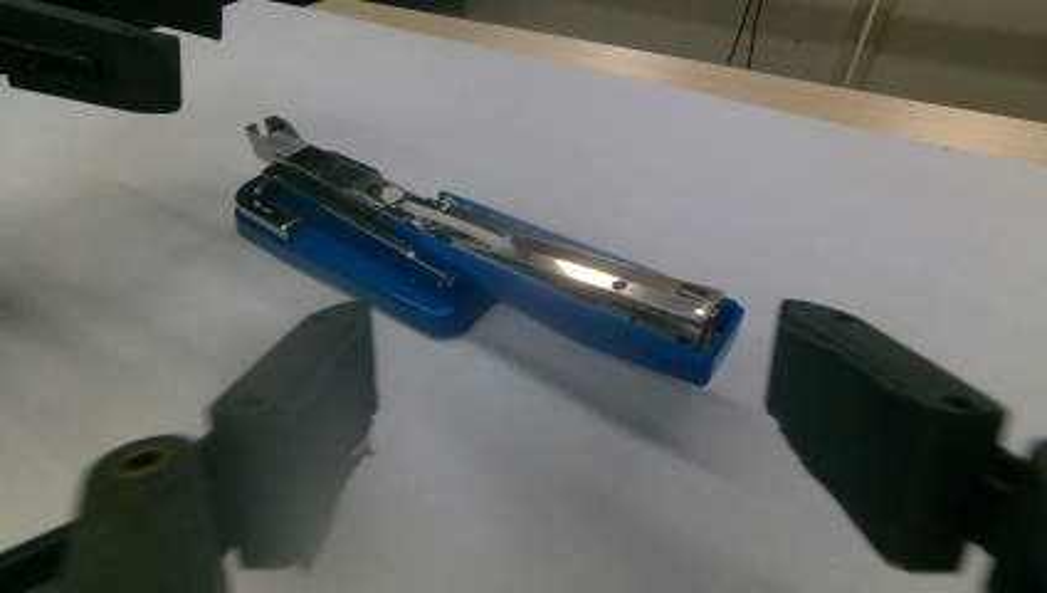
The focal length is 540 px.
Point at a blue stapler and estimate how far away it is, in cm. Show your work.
Location: (430, 255)
Edge pixels: (451, 334), (499, 212)
Size in pixels = √((499 - 451)² + (334 - 212)²) = 131 px
Real size ≈ 4.5 cm
Distance from the camera = focal length · real size / size in pixels = 540 · 4.5 / 131 = 18.5 cm
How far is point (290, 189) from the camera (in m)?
0.220
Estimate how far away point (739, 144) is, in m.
0.273
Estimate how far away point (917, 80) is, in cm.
115.4
